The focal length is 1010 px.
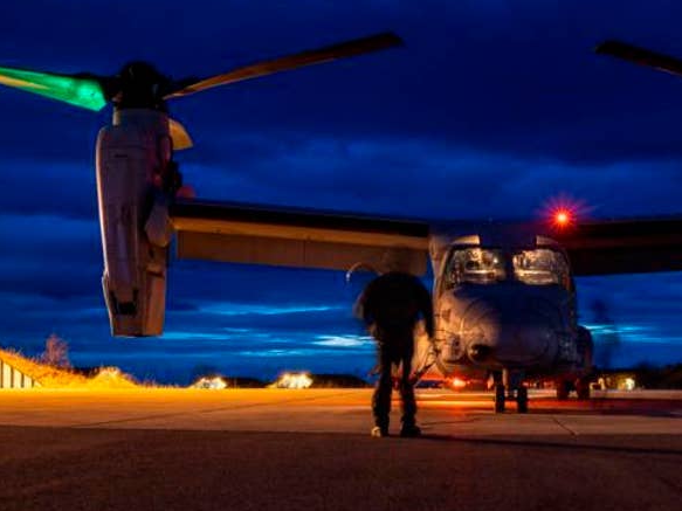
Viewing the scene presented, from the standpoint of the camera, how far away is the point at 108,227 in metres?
17.7

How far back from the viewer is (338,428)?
10.8 m

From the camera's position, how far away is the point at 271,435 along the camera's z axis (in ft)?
31.8

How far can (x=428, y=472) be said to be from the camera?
21.5 ft

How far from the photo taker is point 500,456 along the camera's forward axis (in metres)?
7.61

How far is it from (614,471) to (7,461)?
425 cm

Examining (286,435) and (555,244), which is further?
(555,244)

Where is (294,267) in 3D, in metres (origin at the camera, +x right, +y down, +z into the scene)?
(-0.96, 0.25, 21.55)

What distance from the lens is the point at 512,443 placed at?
28.5 feet

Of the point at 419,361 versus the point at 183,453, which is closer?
the point at 183,453

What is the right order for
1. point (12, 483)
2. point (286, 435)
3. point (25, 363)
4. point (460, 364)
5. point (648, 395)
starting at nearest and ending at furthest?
point (12, 483) < point (286, 435) < point (460, 364) < point (648, 395) < point (25, 363)

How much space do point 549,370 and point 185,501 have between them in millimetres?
9436

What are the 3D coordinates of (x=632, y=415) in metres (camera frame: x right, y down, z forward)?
(3.91, 2.16, 13.18)

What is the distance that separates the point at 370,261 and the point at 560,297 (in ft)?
20.0

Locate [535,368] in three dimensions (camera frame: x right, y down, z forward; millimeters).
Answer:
(2695, 1580, 13820)

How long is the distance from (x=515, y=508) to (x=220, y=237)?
52.2ft

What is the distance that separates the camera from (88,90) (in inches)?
776

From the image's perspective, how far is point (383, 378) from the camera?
32.5 feet

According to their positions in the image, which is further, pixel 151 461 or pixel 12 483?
pixel 151 461

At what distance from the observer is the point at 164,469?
692cm

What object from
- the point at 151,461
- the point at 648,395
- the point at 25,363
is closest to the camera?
the point at 151,461

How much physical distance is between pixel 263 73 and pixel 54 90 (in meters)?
3.93

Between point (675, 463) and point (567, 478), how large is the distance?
1.16 metres
